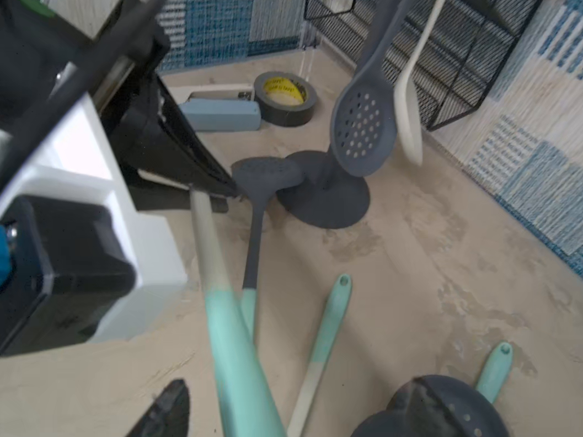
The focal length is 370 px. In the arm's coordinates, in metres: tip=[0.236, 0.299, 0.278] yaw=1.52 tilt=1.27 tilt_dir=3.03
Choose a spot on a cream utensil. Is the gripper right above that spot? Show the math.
Cream utensil: at (407, 132)
Going straight down, the gripper lands at: (288, 429)
Offset right in the picture: about 0.140 m
Offset up in the picture: about 0.302 m
Picture right, in the arm's axes = (cos(yaw), sin(yaw)) = (cos(1.52), sin(1.52)) = (0.051, 0.999)
Picture up, in the arm's axes = (-sin(yaw), cos(yaw)) = (-0.999, 0.051)
Move = offset right * picture right + offset up * picture up = 0.140 * (0.051, 0.999) + 0.302 * (-0.999, 0.051) = (-0.295, 0.155) m
New position = tip + move = (0.236, 0.299) + (-0.295, 0.155) = (-0.059, 0.454) m
Distance to move = sqrt((-0.295)^2 + 0.155^2) = 0.333 m
Lined up (within 0.02 m)? 0.333 >= 0.02, so no
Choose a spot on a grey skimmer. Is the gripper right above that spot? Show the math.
Grey skimmer: at (363, 132)
Going straight down, the gripper lands at: (288, 429)
Offset right in the picture: about 0.099 m
Offset up in the picture: about 0.320 m
Picture right, in the arm's axes = (cos(yaw), sin(yaw)) = (cos(1.52), sin(1.52)) = (0.051, 0.999)
Picture up, in the arm's axes = (-sin(yaw), cos(yaw)) = (-0.999, 0.051)
Move = offset right * picture right + offset up * picture up = 0.099 * (0.051, 0.999) + 0.320 * (-0.999, 0.051) = (-0.315, 0.115) m
New position = tip + move = (0.236, 0.299) + (-0.315, 0.115) = (-0.079, 0.414) m
Distance to move = sqrt((-0.315)^2 + 0.115^2) = 0.335 m
Lined up (within 0.02 m)? 0.335 >= 0.02, so no
